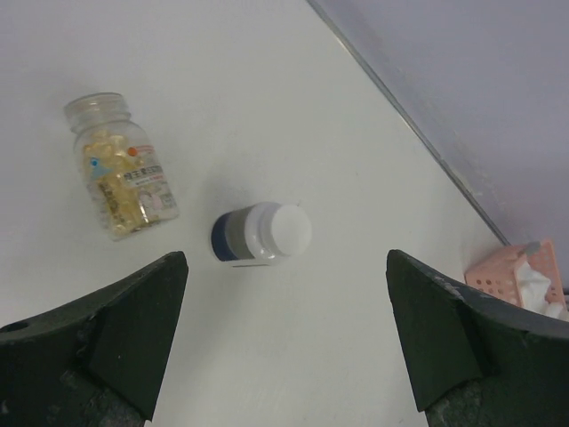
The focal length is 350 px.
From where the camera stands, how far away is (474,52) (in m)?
0.44

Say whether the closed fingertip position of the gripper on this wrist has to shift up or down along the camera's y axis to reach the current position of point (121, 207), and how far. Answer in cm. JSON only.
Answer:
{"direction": "up", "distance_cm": 2.3}

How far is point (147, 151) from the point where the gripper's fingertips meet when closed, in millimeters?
144

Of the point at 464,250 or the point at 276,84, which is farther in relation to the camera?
the point at 464,250

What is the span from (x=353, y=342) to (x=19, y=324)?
373 millimetres

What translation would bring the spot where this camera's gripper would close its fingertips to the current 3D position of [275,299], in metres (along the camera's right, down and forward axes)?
(-0.012, 0.066, 0.192)

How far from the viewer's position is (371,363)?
0.42 m

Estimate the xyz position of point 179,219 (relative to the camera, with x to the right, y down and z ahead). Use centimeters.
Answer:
(-9.3, 0.5, 29.0)

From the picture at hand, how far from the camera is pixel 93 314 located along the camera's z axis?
0.08m

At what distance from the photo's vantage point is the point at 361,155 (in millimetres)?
461

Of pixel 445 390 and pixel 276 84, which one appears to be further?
pixel 276 84

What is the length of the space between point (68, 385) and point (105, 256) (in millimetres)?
203

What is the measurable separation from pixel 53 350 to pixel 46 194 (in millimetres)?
212

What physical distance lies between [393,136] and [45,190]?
440 mm

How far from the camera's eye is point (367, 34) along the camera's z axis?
47.5cm

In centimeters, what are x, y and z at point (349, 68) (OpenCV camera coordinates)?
(8.2, -19.8, 47.2)

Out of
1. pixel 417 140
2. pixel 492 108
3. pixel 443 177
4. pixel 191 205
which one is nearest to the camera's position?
pixel 191 205

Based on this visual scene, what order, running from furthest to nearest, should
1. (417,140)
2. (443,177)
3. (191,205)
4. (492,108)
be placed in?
(443,177) > (417,140) > (492,108) > (191,205)

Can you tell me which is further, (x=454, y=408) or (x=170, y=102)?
(x=170, y=102)

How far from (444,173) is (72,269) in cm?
57.0

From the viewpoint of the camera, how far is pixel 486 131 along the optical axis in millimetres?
539

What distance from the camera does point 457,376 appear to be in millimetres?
86

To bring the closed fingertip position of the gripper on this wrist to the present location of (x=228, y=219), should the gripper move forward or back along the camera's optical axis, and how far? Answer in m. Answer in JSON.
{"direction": "forward", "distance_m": 0.136}

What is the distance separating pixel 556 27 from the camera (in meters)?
0.39

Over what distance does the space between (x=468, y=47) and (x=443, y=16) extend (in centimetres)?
5.5

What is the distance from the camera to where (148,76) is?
29.2 cm

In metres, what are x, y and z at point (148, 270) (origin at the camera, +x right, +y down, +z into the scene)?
(-0.048, 0.020, 0.117)
